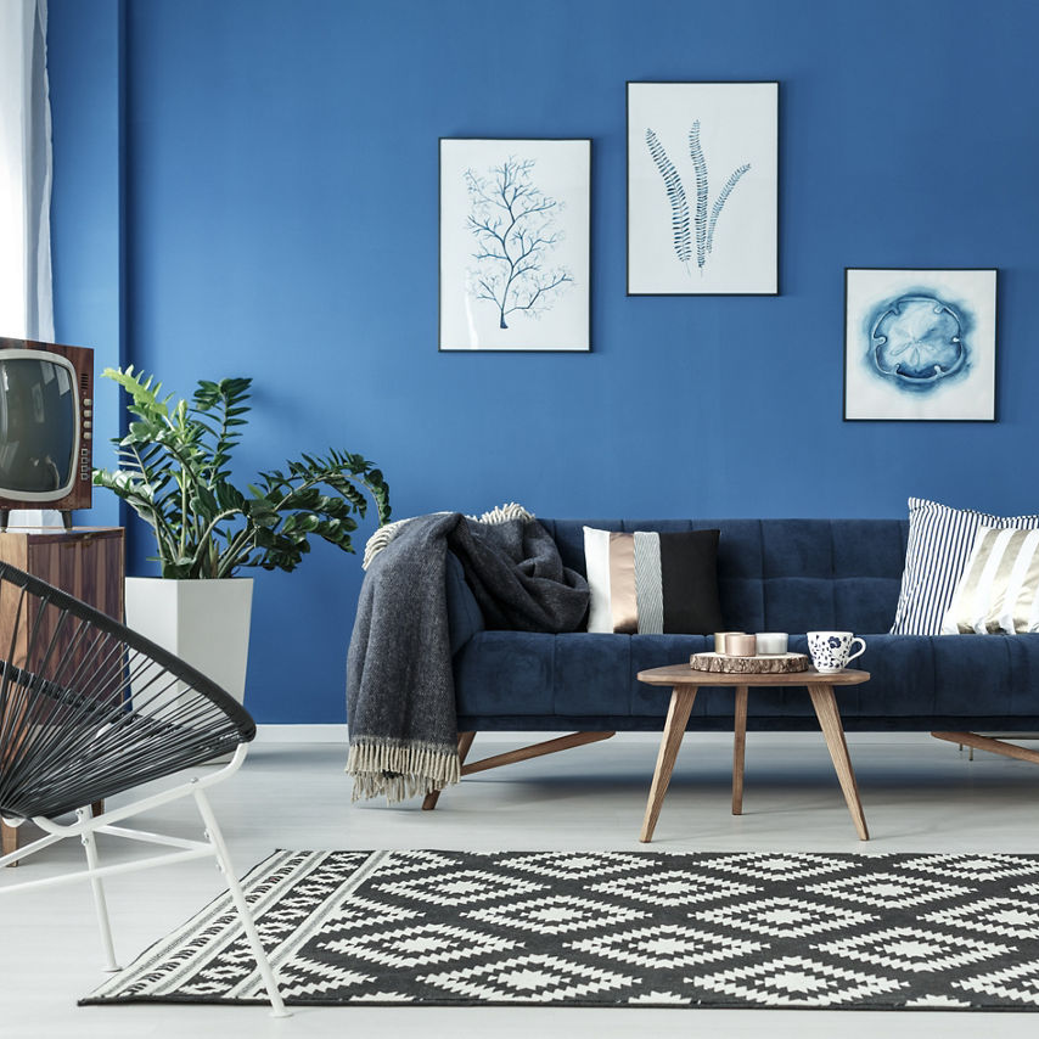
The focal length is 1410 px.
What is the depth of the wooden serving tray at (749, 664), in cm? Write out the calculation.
Opposite edges: (689, 662), (809, 664)
True span ~ 28.9 cm
Span in the image = sqrt((809 - 689)**2 + (664 - 662)**2) = 120 px
Distance from the camera = focal length * true span / span in the image = 1410 * 28.9 / 120 = 339.6 cm
